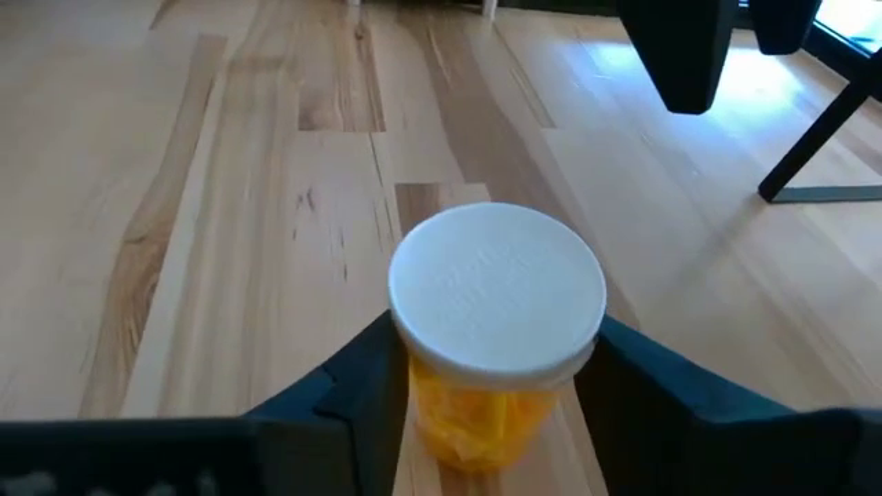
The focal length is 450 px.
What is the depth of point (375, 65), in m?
0.273
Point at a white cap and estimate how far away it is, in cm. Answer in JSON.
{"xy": [498, 287], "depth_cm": 8.8}
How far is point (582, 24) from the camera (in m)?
0.371
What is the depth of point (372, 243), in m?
0.181
